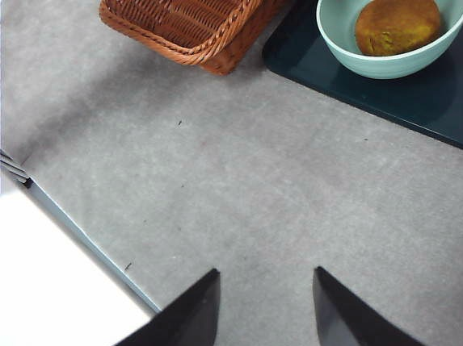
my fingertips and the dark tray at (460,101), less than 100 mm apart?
no

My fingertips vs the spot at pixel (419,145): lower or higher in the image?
In the image, the fingertips appear lower than the spot at pixel (419,145).

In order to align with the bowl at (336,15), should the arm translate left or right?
Hmm, right.

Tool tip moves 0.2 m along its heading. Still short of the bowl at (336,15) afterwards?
yes

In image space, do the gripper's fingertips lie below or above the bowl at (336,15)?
The gripper's fingertips appear below the bowl at (336,15) in the image.

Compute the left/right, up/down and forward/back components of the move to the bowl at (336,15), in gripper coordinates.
Move 64 mm right, 102 mm up and 263 mm forward.

